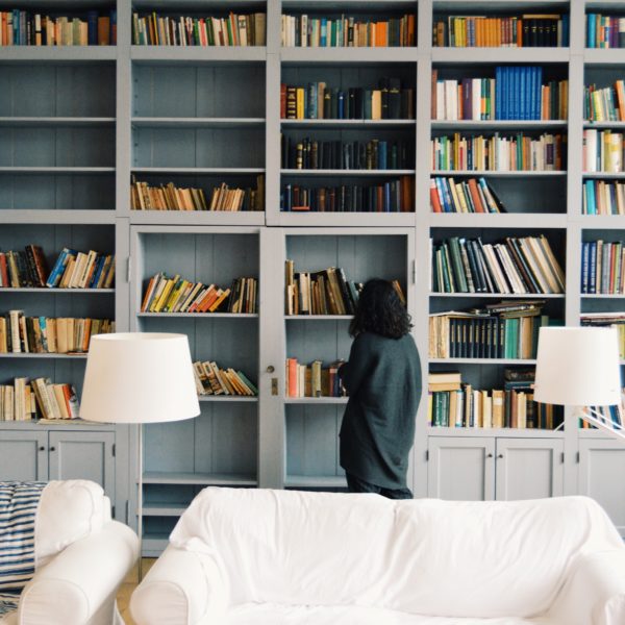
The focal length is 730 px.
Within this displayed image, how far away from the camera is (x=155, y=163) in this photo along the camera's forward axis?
4.50 m

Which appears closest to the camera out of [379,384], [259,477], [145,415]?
[145,415]

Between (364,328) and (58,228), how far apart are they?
2.21 meters

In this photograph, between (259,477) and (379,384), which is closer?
(379,384)

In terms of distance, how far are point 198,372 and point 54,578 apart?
6.89ft

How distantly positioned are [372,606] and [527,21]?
3.34 metres

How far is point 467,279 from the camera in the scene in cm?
427

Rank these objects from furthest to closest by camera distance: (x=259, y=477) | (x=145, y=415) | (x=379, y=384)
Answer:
1. (x=259, y=477)
2. (x=379, y=384)
3. (x=145, y=415)

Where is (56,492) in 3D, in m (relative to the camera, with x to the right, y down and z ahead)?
(-0.98, 0.69, 2.81)

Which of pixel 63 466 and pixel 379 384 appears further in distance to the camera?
pixel 63 466

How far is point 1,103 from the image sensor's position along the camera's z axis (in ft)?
14.8

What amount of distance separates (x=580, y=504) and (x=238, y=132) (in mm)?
2935

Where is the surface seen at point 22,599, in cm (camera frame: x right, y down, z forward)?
(-91, 90, 231)

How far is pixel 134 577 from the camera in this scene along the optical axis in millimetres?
3936

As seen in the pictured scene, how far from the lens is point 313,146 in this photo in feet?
14.0

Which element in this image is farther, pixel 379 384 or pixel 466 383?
pixel 466 383

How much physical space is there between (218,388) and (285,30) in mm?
2108

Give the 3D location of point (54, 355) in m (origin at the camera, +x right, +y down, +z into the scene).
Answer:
(-1.49, 0.25, 4.23)

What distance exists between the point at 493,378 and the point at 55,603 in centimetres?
296

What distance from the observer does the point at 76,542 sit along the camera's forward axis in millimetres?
2658

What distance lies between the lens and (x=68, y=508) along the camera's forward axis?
9.03 feet

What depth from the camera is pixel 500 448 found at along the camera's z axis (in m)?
4.17

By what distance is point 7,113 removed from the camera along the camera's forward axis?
4.52 metres
